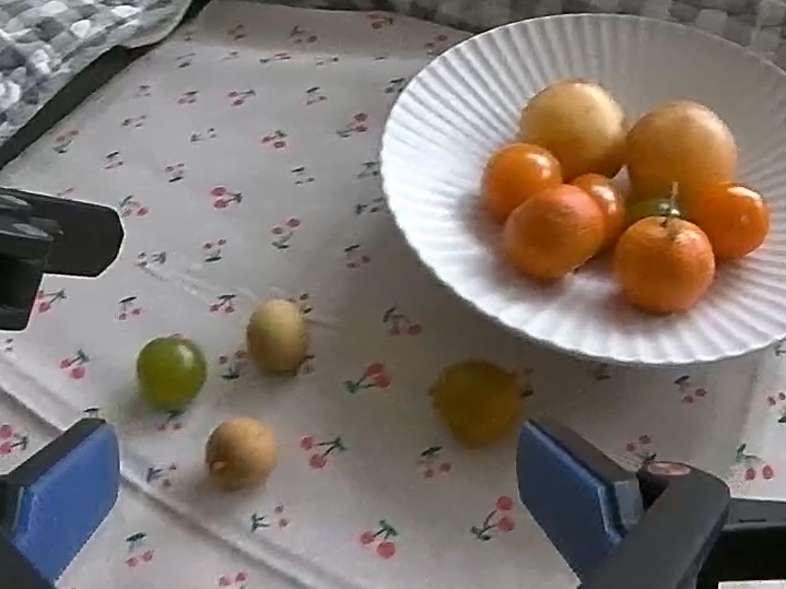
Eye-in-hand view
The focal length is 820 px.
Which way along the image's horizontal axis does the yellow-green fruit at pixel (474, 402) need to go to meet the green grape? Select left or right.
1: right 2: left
2
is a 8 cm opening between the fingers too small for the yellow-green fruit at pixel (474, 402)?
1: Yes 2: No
2
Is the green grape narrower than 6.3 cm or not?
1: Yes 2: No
1
